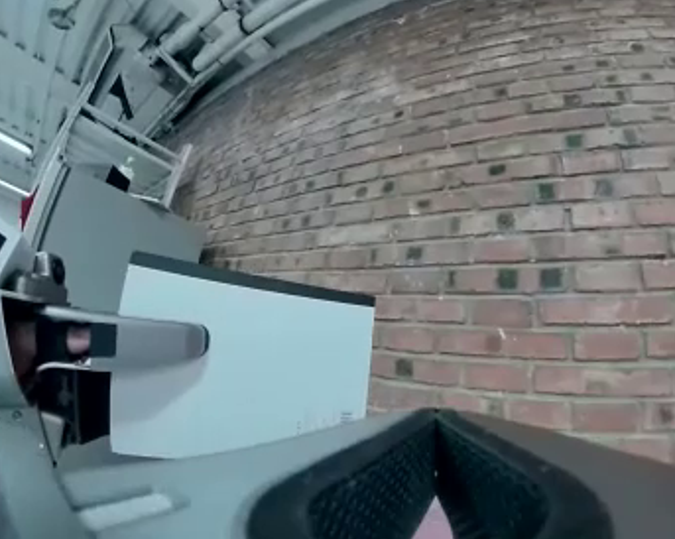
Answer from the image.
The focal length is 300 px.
How far is the spot at [213, 136] from where the picture was taken?
Options: 118.5 in | 32.7 in | 62.3 in
62.3 in
What's the range from the camera to the spot at [553, 451]?
Options: 0.5 in | 1.1 in | 0.2 in | 2.3 in
2.3 in
Ranking the spot at [557, 467] and the spot at [392, 50] by distance from the camera, which comes out farther?
Options: the spot at [392, 50] | the spot at [557, 467]
the spot at [392, 50]
